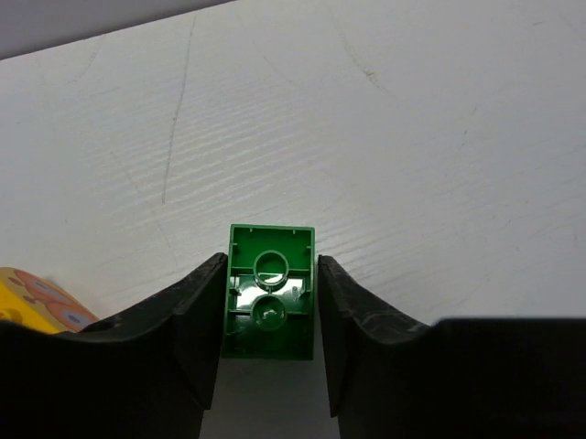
check: width of the green brick < 2 centimetres? (Y/N)
N
What is the longest dimension of the green brick? Answer in a sentence.
I make the green brick about 4.7 centimetres.
Please tell me the depth of the green brick as seen from the camera. Tell me briefly.
Roughly 13.4 centimetres from the viewpoint.
